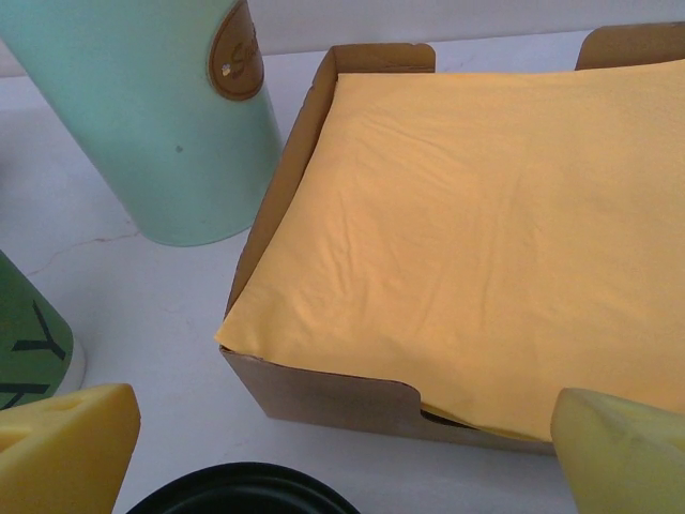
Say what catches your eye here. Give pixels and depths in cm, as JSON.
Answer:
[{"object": "table", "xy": [161, 352], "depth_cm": 19.7}, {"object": "paper cup", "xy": [26, 342], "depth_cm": 16.0}, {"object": "black lid", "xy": [242, 489], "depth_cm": 11.2}]

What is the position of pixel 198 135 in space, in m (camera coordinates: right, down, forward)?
(-0.066, -0.057, 0.196)

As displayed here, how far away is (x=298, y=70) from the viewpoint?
1.191 ft

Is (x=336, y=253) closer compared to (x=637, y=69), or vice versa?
(x=336, y=253)

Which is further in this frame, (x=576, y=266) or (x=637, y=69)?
(x=637, y=69)

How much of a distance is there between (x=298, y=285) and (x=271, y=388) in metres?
0.04

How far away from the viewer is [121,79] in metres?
0.17

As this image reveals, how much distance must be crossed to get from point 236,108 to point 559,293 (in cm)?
16.1

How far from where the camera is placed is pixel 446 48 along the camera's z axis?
13.71 inches

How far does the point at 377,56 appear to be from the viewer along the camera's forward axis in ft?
0.83

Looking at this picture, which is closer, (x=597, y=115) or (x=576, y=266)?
(x=576, y=266)

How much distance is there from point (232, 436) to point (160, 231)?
12.5 cm

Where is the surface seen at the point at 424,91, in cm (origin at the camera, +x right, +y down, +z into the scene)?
(4.7, -9.3, 23.5)

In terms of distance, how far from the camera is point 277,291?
0.475 feet

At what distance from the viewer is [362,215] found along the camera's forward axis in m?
0.18

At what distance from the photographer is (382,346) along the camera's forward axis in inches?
5.15

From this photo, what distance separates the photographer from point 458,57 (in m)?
0.34

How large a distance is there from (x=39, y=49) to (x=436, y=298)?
0.18 meters
